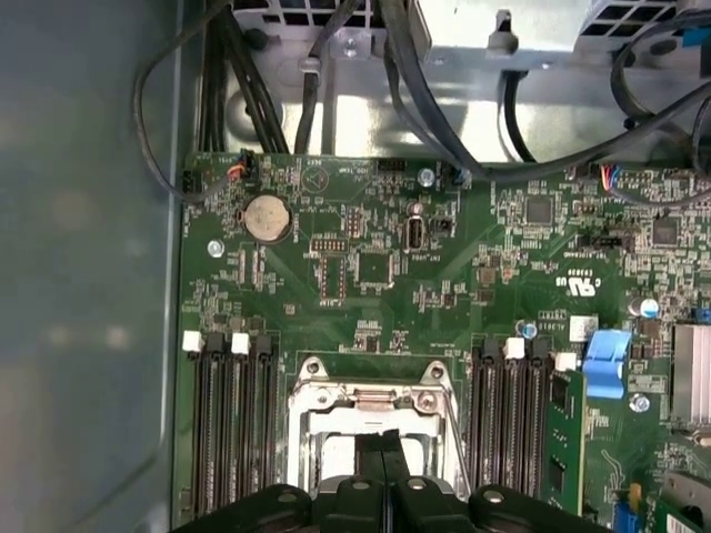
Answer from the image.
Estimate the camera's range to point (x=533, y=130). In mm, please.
That's 213 millimeters.
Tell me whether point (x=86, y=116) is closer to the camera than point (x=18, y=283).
no
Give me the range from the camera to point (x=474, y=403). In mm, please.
Somewhere near 196 millimeters.
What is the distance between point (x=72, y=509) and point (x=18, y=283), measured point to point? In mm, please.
Approximately 74 millimeters.
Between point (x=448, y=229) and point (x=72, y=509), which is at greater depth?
It would be point (x=448, y=229).
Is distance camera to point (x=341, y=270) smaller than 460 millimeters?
yes
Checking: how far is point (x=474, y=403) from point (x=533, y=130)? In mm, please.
Roughly 133 millimeters.
